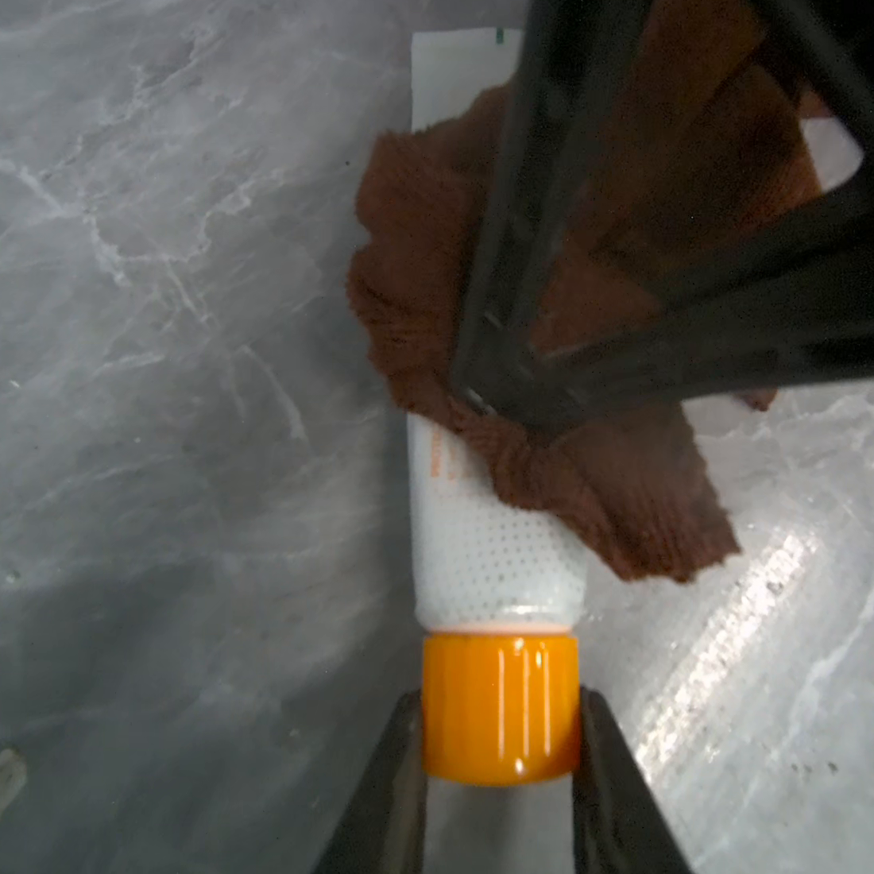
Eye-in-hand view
What gripper opening do I need for the orange cap?
a. 0.04 meters
b. 0.03 meters
=> b
